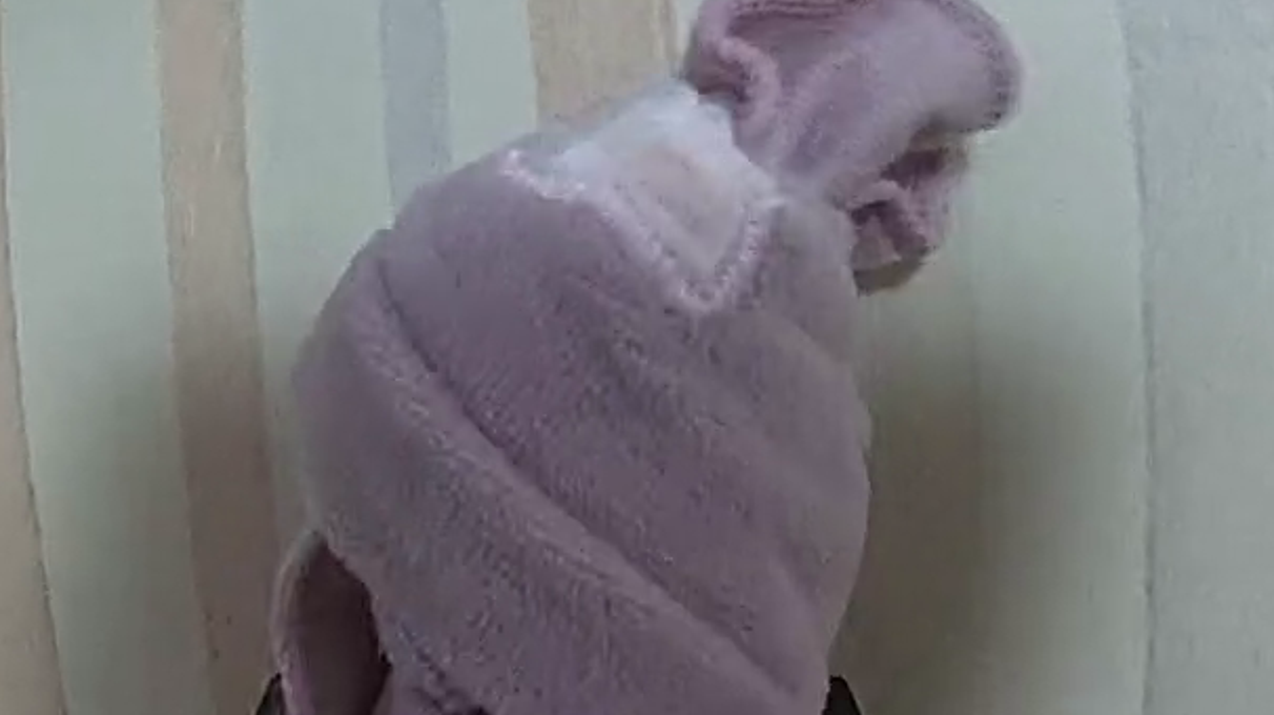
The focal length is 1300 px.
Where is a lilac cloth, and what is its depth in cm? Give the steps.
Pixel: (581, 417)
Edges: (297, 549), (835, 630)
Apparent span = sqrt((835 - 297)^2 + (630 - 549)^2) = 544 px
Real span ≈ 4.0 cm
Depth = focal length * real span / apparent span = 1300 * 4.0 / 544 = 9.6 cm
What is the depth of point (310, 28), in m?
0.125
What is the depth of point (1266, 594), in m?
0.109
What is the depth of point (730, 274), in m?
0.087
